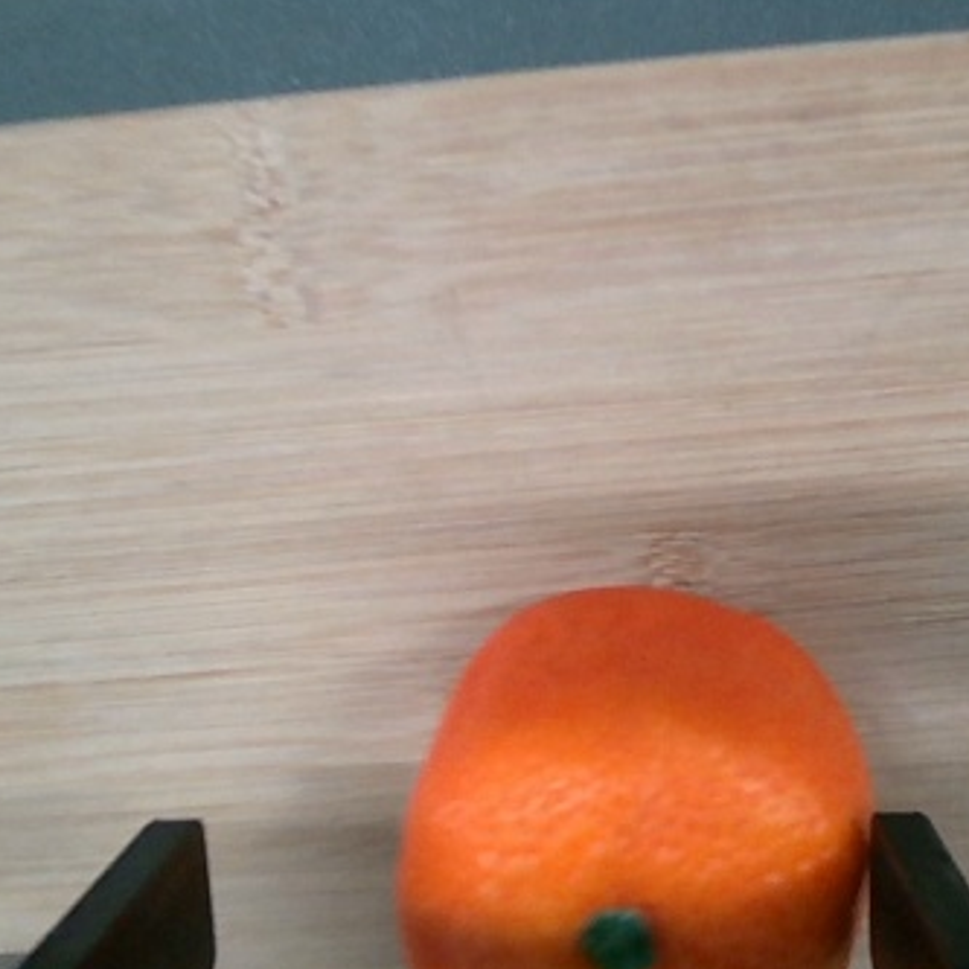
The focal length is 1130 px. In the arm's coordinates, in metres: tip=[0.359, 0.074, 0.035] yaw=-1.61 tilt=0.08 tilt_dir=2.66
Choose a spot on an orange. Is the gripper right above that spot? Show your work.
Orange: at (635, 845)
Going straight down, the gripper lands at: (543, 889)
Gap right in the picture ≈ 0.014 m
Gap up in the picture ≈ 0.021 m
Picture right, in the arm's axes = (cos(yaw), sin(yaw)) = (cos(-1.61), sin(-1.61)) = (-0.039, -0.999)
Picture up, in the arm's axes = (-sin(yaw), cos(yaw)) = (0.999, -0.039)
Move = gap right × picture right + gap up × picture up = 0.014 × (-0.039, -0.999) + 0.021 × (0.999, -0.039) = (0.020, -0.015) m
Goal = tip + move = (0.359, 0.074) + (0.020, -0.015) = (0.379, 0.059) m
Distance to move = √(0.020² + (-0.015)²) = 0.025 m
Lined up (within 0.02 m)? 0.025 ≥ 0.02, so no
